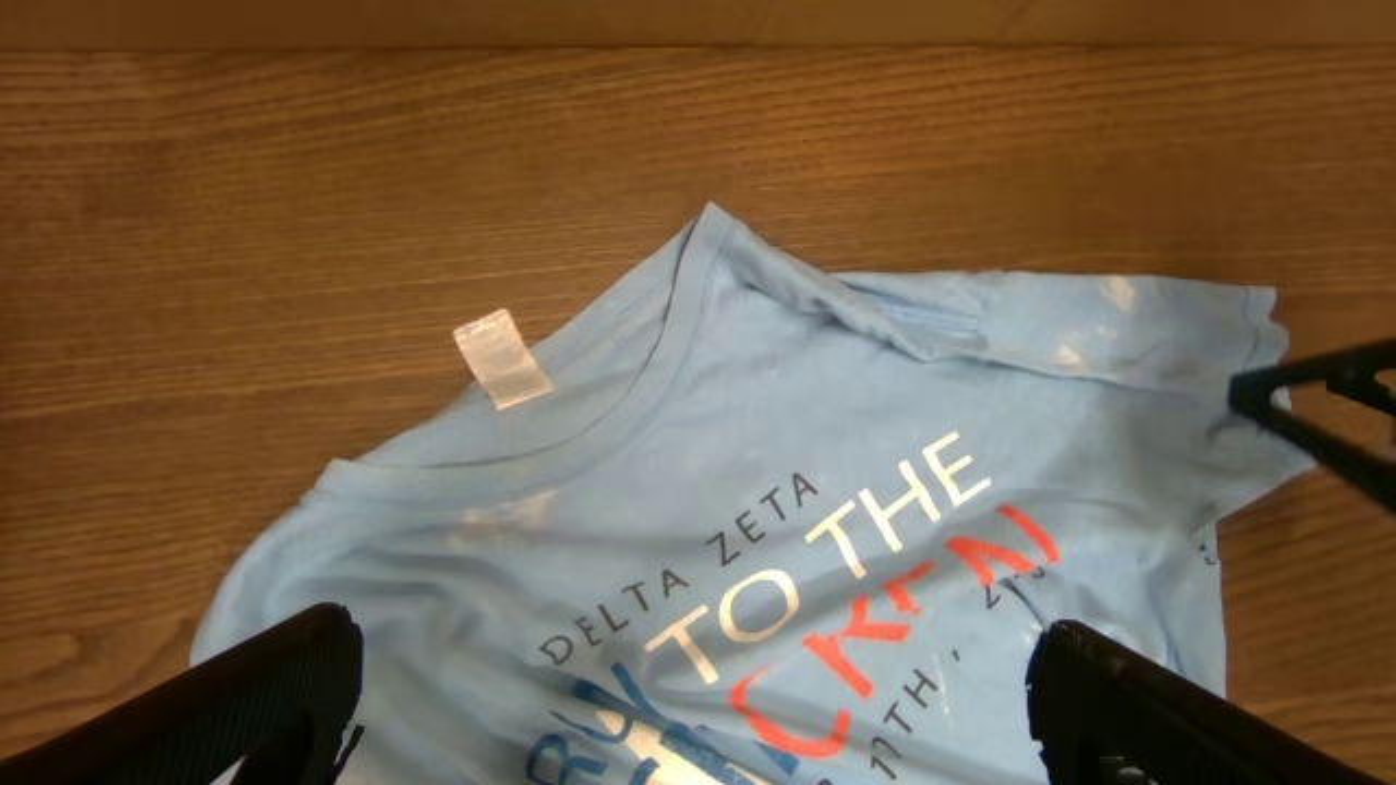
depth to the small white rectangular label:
32.1cm
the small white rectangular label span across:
2.4cm
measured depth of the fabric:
31.9cm
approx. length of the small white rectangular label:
4.4cm
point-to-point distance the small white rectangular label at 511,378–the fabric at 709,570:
12.5cm
